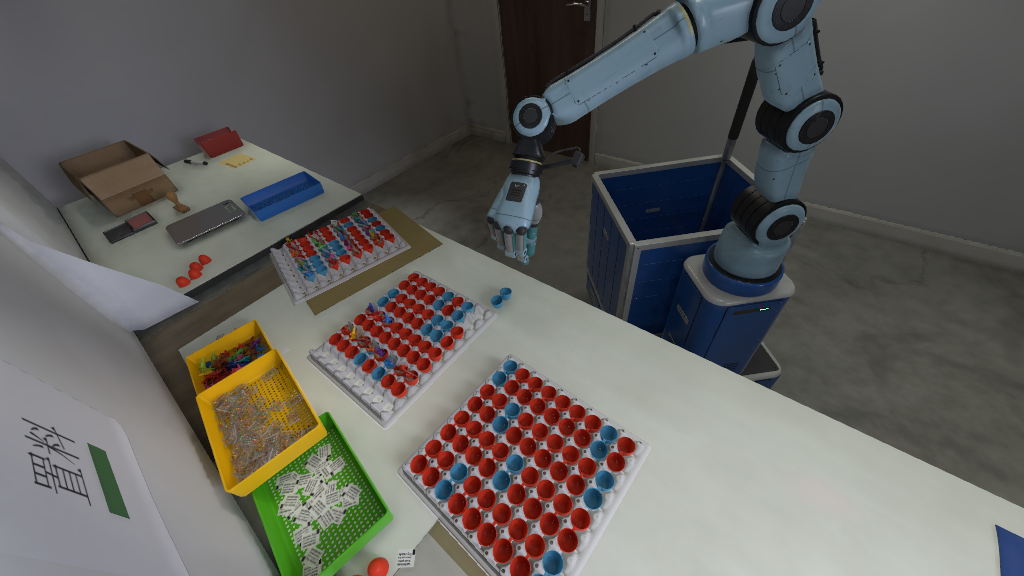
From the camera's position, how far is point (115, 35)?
5.474ft

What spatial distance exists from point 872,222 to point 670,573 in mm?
2407

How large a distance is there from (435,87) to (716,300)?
292.1cm

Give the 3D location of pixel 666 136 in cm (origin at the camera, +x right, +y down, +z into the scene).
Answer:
(102.0, -100.0, 243.6)

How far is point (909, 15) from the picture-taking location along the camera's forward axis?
1.53 m

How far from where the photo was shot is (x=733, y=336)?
1.13m

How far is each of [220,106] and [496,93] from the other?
192.8 centimetres

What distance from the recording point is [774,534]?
21.48 inches

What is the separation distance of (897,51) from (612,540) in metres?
2.32

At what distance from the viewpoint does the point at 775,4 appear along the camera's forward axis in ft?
1.89

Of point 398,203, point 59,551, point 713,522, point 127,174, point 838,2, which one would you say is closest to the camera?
point 59,551

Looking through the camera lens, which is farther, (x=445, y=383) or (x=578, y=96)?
(x=445, y=383)

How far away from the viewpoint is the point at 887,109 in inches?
68.00

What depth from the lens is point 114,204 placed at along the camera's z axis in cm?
137.7

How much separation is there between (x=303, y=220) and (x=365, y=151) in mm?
1799

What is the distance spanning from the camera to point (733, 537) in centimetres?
54.8

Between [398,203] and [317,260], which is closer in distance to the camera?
[317,260]

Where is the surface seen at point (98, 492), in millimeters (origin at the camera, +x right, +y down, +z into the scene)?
(-421, 208, 376)

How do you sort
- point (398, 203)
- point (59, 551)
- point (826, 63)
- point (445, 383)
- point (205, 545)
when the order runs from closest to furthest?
point (59, 551), point (205, 545), point (445, 383), point (826, 63), point (398, 203)

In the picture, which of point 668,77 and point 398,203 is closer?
point 668,77

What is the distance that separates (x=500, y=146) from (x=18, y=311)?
122.89 inches

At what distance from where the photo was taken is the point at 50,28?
1.53 metres

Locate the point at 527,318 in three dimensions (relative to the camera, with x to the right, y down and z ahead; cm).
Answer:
(3.7, 7.3, 88.3)
